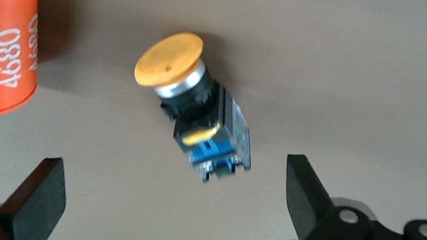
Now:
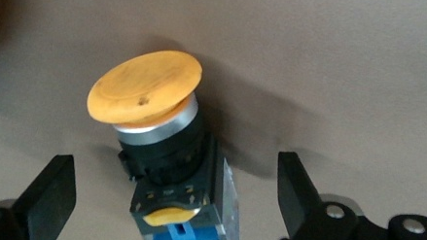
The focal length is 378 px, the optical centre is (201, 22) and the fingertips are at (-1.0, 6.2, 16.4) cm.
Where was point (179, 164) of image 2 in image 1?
[199, 104]
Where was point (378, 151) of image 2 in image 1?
[340, 78]
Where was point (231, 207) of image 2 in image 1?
[241, 130]
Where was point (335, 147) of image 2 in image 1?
[307, 80]
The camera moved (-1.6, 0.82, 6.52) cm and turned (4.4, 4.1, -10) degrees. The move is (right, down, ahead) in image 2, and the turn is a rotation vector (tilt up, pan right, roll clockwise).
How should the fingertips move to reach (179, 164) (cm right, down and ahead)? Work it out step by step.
In image 1: (199, 104)
Lens distortion: small
With the camera's turn undone = (199, 104) rotated by (-4.4, -4.1, 10) degrees = (155, 131)
Disparity in y = 131 - 164 = -33 px
Pixels from centre = 131 - 22 = 109 px
Depth = (focal length * move down - pixels from centre * move ahead) / disparity = (378 * 0.82 - 109 * 6.52) / (-33) = (309.96 - 710.68) / (-33) = -400.72 / (-33) = 12.1 cm
Right of the camera = (x - centre x) * depth / focal length = (179 - 201) * 12.1 / 378 = -0.7 cm
Down from the camera = (y - centre y) * depth / focal length = (164 - 22) * 12.1 / 378 = 4.5 cm
Offset = (right, down, depth) - fingertips = (-0.7, 4.5, 12.1) - (-1.0, 6.2, 16.4) = (0.3, -1.7, -4.3) cm
Between the fingers? no
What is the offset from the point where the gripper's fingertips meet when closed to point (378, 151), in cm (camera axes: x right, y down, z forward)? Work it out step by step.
In image 1: (340, 78)
Lens distortion: small
With the camera's turn undone = (340, 78) rotated by (-4.4, -4.1, 10) degrees = (298, 127)
Disparity in x = 298 - 378 = -80 px
Pixels from centre = 298 - 201 = 97 px
Depth = (focal length * move right - pixels from centre * move ahead) / disparity = (378 * (-1.6) - 97 * 6.52) / (-80) = (-604.8 - 632.44) / (-80) = -1237.24 / (-80) = 15.5 cm
Right of the camera = (x - centre x) * depth / focal length = (378 - 201) * 15.5 / 378 = 7.3 cm
Down from the camera = (y - centre y) * depth / focal length = (151 - 22) * 15.5 / 378 = 5.3 cm
Offset = (right, down, depth) - fingertips = (7.3, 5.3, 15.5) - (-1.0, 6.2, 16.4) = (8.3, -0.9, -0.9) cm
Between the fingers? no
